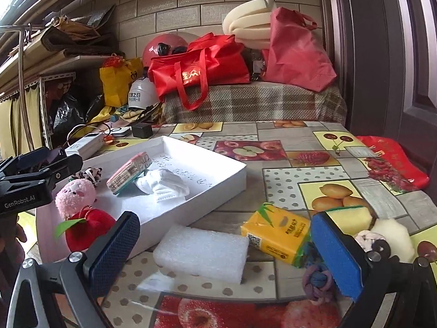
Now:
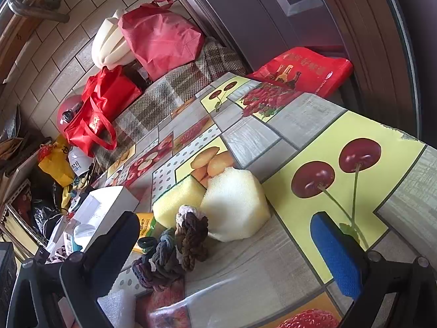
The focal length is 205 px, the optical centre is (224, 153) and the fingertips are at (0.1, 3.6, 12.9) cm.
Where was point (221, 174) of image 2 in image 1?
[382, 220]
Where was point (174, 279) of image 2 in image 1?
[334, 295]
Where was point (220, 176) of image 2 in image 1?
[382, 221]
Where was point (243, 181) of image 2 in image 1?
[405, 234]
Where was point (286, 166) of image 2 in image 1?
[413, 236]
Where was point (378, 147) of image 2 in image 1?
out of view
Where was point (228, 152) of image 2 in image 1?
[364, 201]
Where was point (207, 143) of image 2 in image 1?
[335, 179]
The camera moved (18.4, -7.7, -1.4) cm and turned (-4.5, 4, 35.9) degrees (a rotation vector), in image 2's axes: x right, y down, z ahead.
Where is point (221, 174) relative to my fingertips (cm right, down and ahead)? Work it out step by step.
In image 1: (382, 220)
Lens distortion: too large to triangulate
Estimated depth ≈ 20.0 cm
Right of the camera = (x − centre x) × depth / focal length = (221 − 224) × 20.0 / 205 = -0.3 cm
Down from the camera = (y − centre y) × depth / focal length = (174 − 153) × 20.0 / 205 = 2.0 cm
From the fingertips = (right, down, depth) − fingertips = (-0.3, 2.0, 20.0) − (0.1, 3.6, 12.9) = (-0.4, -1.6, 7.1) cm
Between the fingers? no
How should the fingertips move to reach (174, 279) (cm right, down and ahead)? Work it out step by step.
In image 1: (334, 295)
Lens distortion: too large to triangulate
Estimated depth ≈ 15.7 cm
Right of the camera ≈ -4.6 cm
Down from the camera ≈ 11.3 cm
From the fingertips = (right, down, depth) − fingertips = (-4.6, 11.3, 15.7) − (0.1, 3.6, 12.9) = (-4.7, 7.7, 2.8) cm
Between the fingers? no
